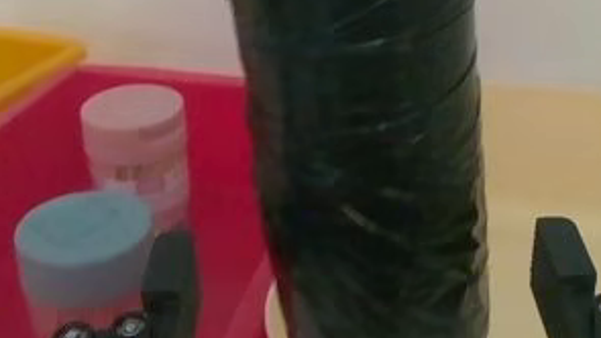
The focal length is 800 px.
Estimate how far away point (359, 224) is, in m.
0.141
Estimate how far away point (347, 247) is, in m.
0.143
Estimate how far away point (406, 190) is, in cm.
13.8
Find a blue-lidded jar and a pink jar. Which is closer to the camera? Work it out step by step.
Blue-lidded jar: at (84, 241), depth ≈ 28.7 cm
Pink jar: at (133, 137), depth ≈ 37.1 cm
Depths: 28.7 < 37.1
Closer: blue-lidded jar
